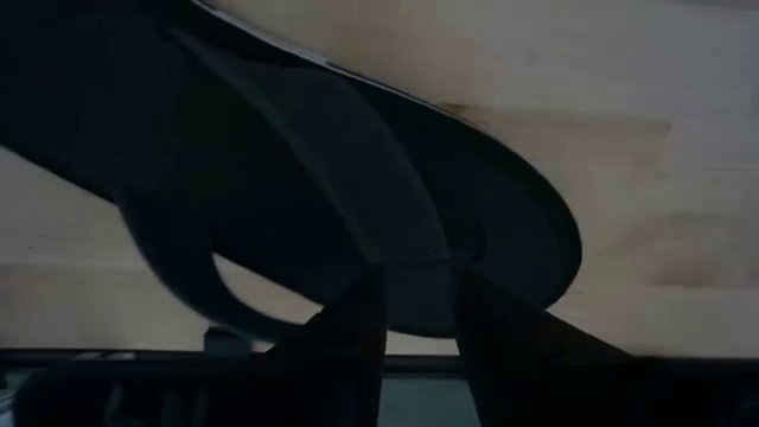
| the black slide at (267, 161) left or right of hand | Left. |
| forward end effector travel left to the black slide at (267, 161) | 0.07 meters. |
